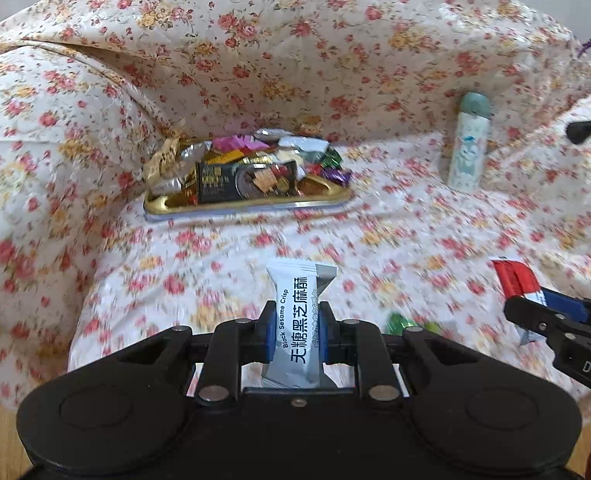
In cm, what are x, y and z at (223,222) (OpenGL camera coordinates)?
(-9.7, 2.3, -38.3)

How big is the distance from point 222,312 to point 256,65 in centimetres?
35.8

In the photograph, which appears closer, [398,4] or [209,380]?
[209,380]

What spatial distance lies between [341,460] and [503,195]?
0.600 metres

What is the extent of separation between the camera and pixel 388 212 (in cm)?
40.9

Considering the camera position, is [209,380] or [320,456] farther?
[209,380]

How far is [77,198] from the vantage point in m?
0.288

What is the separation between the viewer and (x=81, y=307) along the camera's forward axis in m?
0.308

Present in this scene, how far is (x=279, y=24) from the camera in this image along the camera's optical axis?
33.5 centimetres

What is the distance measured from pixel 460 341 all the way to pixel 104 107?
0.561 metres

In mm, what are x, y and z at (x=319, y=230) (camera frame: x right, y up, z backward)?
(31, 12, -385)

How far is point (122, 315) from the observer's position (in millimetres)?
276

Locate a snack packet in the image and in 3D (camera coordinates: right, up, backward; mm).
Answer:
(299, 294), at (2, -27, -141)

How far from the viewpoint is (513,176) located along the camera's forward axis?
431 millimetres

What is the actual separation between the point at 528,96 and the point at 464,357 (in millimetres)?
566

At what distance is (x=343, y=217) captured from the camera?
1.306 feet

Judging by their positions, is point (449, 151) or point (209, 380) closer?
point (209, 380)

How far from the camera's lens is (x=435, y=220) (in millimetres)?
414
